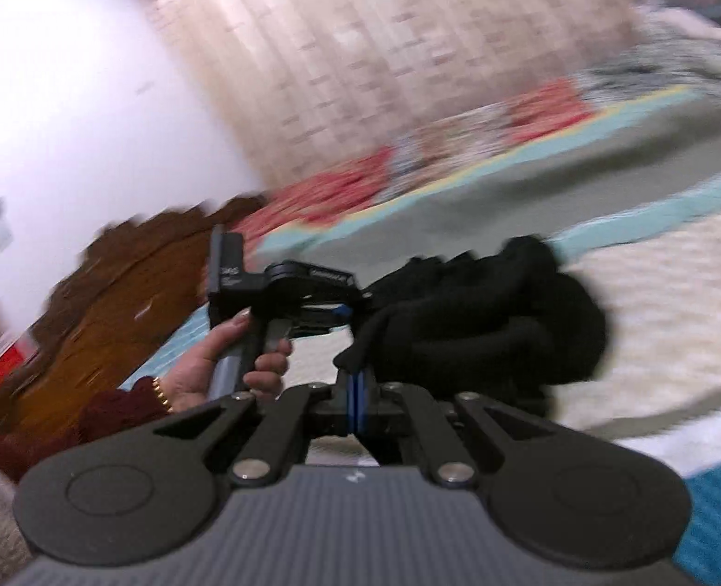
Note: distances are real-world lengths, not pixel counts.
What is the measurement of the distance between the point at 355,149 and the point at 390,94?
0.300m

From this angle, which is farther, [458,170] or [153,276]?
[153,276]

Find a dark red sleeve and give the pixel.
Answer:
(105, 416)

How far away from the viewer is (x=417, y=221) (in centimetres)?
74.5

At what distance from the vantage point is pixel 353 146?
4.603ft

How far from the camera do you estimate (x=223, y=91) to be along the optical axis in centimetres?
140.6

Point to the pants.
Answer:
(491, 314)

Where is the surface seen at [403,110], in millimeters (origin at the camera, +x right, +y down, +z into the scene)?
(172, -715, 1217)

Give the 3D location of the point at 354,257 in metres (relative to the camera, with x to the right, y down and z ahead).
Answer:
(-0.016, -0.088, 0.868)

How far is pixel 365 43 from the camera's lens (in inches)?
43.20

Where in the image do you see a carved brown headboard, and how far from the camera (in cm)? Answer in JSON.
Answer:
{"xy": [105, 295], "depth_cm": 93.4}

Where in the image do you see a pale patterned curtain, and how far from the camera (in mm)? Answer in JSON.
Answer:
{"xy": [407, 59], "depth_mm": 1089}

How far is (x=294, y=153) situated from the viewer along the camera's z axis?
1.523 metres

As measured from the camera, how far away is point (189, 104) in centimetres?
138.5

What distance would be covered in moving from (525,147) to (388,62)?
813 millimetres

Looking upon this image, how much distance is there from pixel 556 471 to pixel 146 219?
144.5cm

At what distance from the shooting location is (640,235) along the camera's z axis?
13.54 inches

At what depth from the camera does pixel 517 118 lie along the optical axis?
2.761 feet

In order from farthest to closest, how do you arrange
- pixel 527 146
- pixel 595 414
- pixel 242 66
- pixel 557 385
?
pixel 242 66, pixel 527 146, pixel 557 385, pixel 595 414

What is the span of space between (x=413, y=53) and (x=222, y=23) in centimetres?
94.4

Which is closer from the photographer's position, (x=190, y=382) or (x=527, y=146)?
(x=190, y=382)
